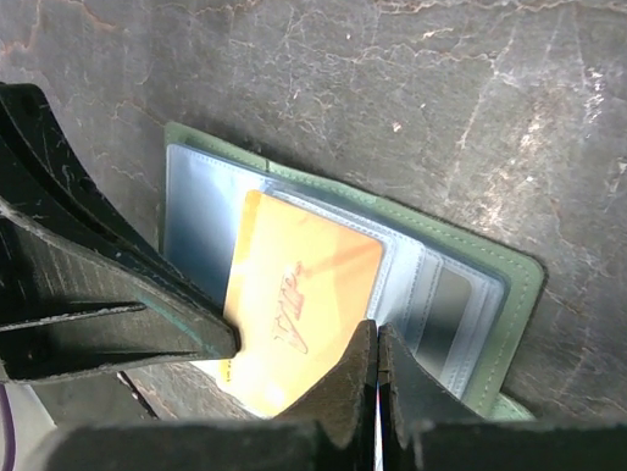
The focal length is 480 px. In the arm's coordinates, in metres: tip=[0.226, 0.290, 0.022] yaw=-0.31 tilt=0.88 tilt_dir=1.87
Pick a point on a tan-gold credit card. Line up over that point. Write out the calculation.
Tan-gold credit card: at (304, 271)
Where the gripper would land: (401, 321)
Offset right in the picture ~ -0.030 m
Offset up in the picture ~ 0.016 m
Picture right, in the arm's axes = (cos(yaw), sin(yaw)) = (cos(-0.31), sin(-0.31)) = (0.952, -0.305)
Picture up, in the arm's axes = (-sin(yaw), cos(yaw)) = (0.305, 0.952)
Move = offset right * picture right + offset up * picture up = -0.030 * (0.952, -0.305) + 0.016 * (0.305, 0.952) = (-0.024, 0.024) m
New position = tip + move = (0.226, 0.290) + (-0.024, 0.024) = (0.202, 0.314) m
Length of the move = sqrt((-0.024)**2 + 0.024**2) = 0.034 m
Lined up already (within 0.02 m)? 0.034 >= 0.02, so no
